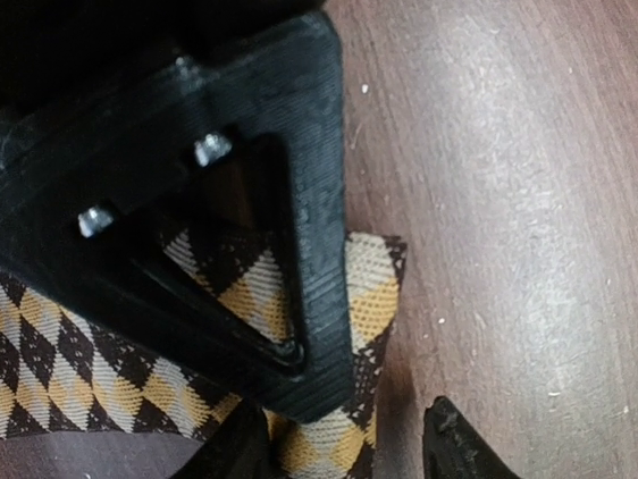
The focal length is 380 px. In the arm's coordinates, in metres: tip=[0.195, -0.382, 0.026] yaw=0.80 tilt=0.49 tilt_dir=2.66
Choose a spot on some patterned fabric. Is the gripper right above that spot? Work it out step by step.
Patterned fabric: pixel (48, 371)
Going straight down, the gripper lands at: (345, 416)
Error right in the image ≈ -0.131 m
Error up in the image ≈ -0.013 m, ignoring height (the point only appears above the landing spot because of the viewpoint)
Image right, in the arm's axes = (cos(yaw), sin(yaw)) = (cos(0.80), sin(0.80)) = (0.697, 0.717)
Image up, in the arm's axes = (-sin(yaw), cos(yaw)) = (-0.717, 0.697)
Move = error right × image right + error up × image up = -0.131 × (0.697, 0.717) + (-0.013) × (-0.717, 0.697) = (-0.082, -0.103) m
Goal = tip + move = (0.195, -0.382) + (-0.082, -0.103) = (0.113, -0.485) m
Length of the move = √((-0.082)² + (-0.103)²) = 0.132 m
Lined up (within 0.02 m)? 0.132 ≥ 0.02, so no
